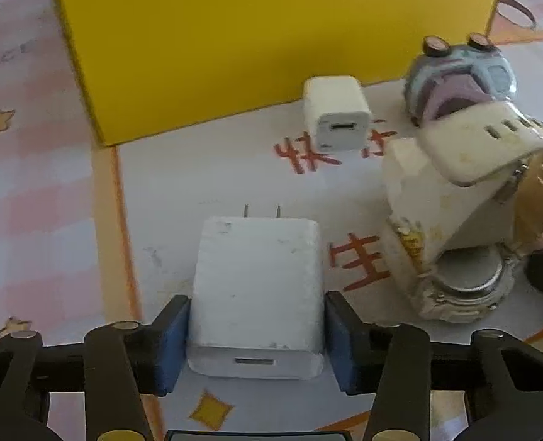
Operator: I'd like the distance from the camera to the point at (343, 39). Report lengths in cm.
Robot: The point at (343, 39) sits about 22.3 centimetres away.
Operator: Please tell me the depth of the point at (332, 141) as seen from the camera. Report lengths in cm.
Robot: Maybe 21.8 centimetres.
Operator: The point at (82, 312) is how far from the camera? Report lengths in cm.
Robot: Looks like 17.1 centimetres.
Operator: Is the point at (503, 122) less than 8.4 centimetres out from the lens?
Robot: No.
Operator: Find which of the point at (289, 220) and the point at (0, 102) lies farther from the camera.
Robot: The point at (0, 102), it's more distant.
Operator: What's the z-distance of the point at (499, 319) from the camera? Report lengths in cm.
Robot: 16.8 centimetres from the camera.
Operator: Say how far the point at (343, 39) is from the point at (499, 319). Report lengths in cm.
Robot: Around 15.2 centimetres, point to point.
